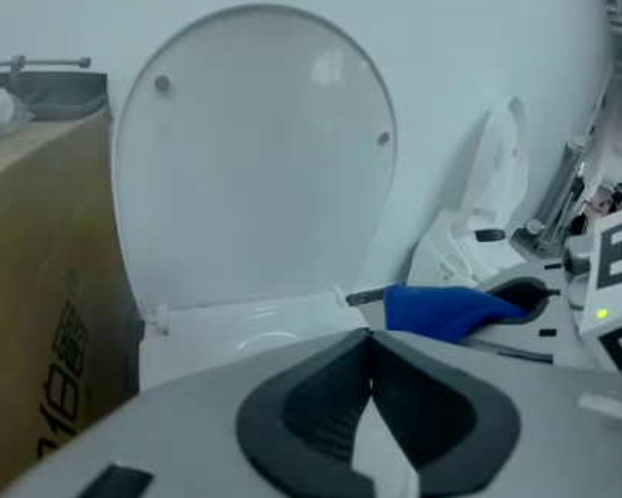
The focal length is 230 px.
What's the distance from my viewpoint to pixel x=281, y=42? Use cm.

19.6 centimetres.

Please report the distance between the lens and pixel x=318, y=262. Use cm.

39.6 centimetres.

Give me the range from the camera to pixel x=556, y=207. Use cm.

126.2 centimetres.

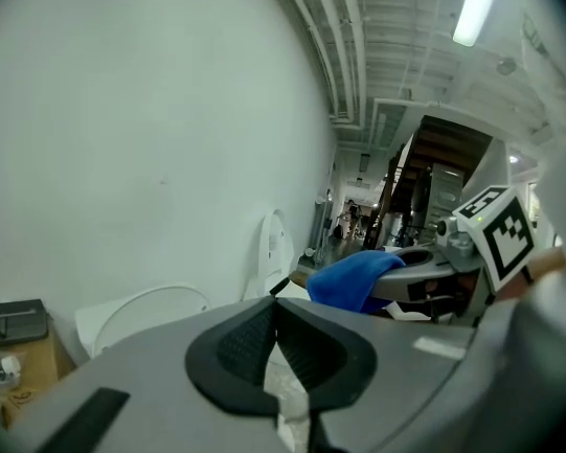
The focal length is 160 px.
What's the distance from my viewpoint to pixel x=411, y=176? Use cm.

238.5 centimetres.

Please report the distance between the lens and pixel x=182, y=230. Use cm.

55.7 centimetres.

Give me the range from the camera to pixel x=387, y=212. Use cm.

273.3 centimetres.

